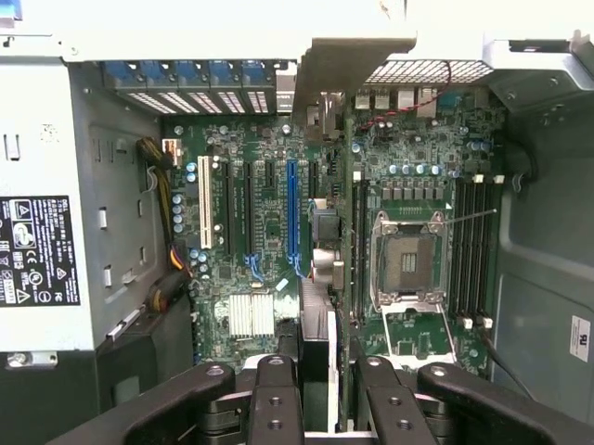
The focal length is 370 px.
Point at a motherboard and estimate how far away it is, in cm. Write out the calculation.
Location: (277, 199)
Endpoints: (174, 225), (496, 231)
Span in pixels = sqrt((496 - 174)^2 + (231 - 225)^2) = 322 px
Physical span: about 31.7 cm
Distance = focal length * physical span / span in pixels = 370 * 31.7 / 322 = 36.4 cm
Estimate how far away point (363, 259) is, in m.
0.362
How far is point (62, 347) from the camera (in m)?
0.215
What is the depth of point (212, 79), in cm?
23.0
